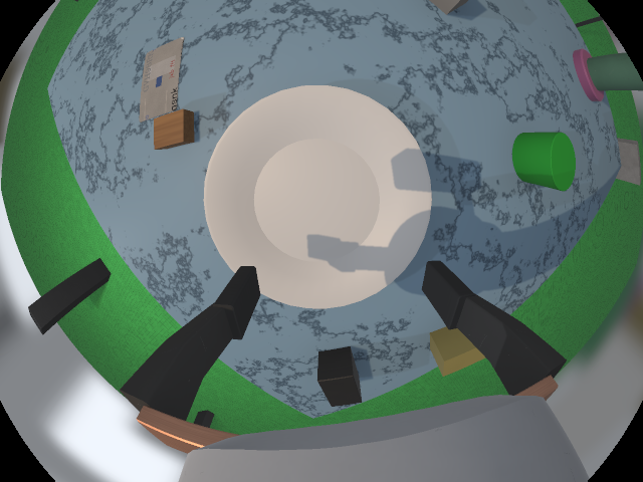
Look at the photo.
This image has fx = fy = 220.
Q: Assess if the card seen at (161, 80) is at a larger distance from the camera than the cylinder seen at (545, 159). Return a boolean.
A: True
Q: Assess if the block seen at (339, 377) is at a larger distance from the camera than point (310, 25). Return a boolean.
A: True
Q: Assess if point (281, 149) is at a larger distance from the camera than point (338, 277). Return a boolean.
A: False
